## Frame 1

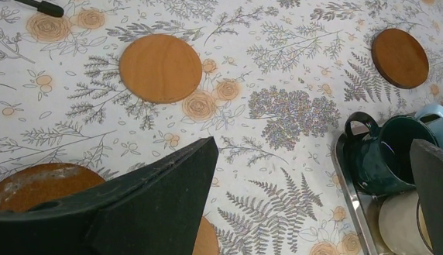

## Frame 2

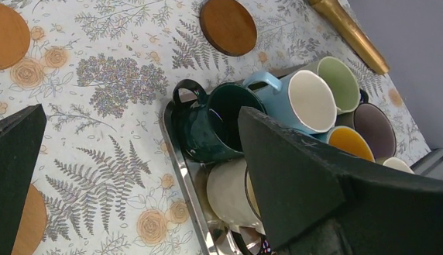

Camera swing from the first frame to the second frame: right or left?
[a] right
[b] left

a

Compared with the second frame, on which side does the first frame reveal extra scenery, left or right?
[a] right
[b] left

b

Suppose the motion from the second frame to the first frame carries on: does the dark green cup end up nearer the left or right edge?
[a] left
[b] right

b

